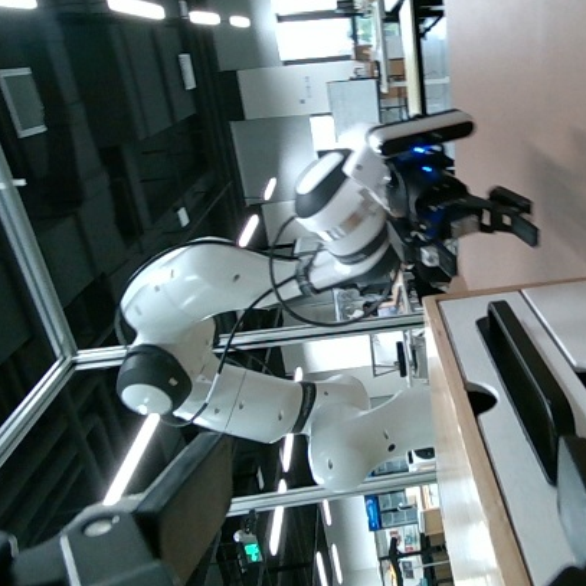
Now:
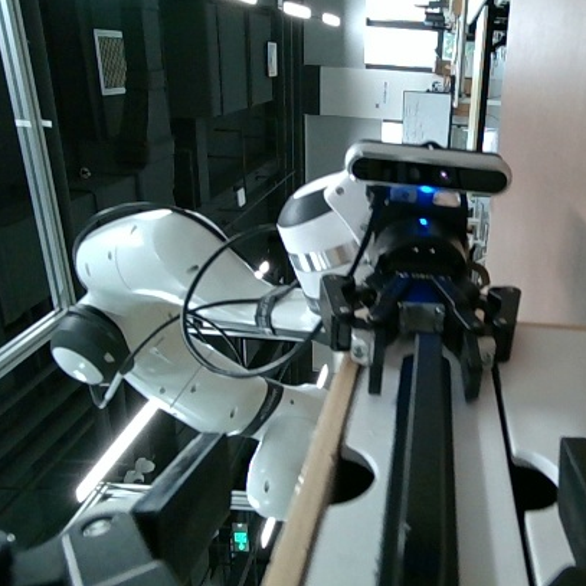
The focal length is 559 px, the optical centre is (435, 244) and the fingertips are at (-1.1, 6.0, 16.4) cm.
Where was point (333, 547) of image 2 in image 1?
[493, 433]
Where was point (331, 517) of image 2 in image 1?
[482, 420]
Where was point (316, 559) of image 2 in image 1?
[487, 441]
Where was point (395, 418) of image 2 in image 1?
[489, 356]
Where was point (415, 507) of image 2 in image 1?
[545, 389]
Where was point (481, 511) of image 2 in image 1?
[570, 398]
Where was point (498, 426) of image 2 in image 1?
[558, 351]
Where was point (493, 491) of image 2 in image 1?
[571, 387]
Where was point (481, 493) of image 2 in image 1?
[566, 389]
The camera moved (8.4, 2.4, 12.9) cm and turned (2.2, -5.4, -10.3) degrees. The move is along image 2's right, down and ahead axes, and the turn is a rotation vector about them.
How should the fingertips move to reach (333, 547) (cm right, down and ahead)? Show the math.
In image 1: (493, 433)
Lens distortion: small
Without the rotation = (493, 433) rotated by (-2.2, 5.4, 10.3) degrees = (510, 472)
Parallax in x = 510 - 333 = 177 px
Pixels from centre = 510 - 435 = 75 px
Depth = (focal length * move right - pixels from centre * move ahead) / parallax = (559 * 8.4 - 75 * 12.9) / 177 = (4695.6 - 967.5) / 177 = 3728.1 / 177 = 21.1 cm
Right of the camera ~ -3.9 cm
Down from the camera ~ 11.6 cm
Offset = (right, down, depth) - fingertips = (-3.9, 11.6, 21.1) - (-1.1, 6.0, 16.4) = (-2.8, 5.6, 4.7) cm
Between the fingers? no
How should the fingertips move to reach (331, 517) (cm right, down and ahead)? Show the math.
In image 1: (482, 420)
Lens distortion: small
Without the rotation = (482, 420) rotated by (-2.2, 5.4, 10.3) degrees = (501, 456)
Parallax in x = 501 - 331 = 170 px
Pixels from centre = 501 - 435 = 66 px
Depth = (focal length * move right - pixels from centre * move ahead) / parallax = (559 * 8.4 - 66 * 12.9) / 170 = (4695.6 - 851.4) / 170 = 3844.2 / 170 = 22.6 cm
Right of the camera ~ -4.2 cm
Down from the camera ~ 11.2 cm
Offset = (right, down, depth) - fingertips = (-4.2, 11.2, 22.6) - (-1.1, 6.0, 16.4) = (-3.1, 5.2, 6.2) cm
Between the fingers? no
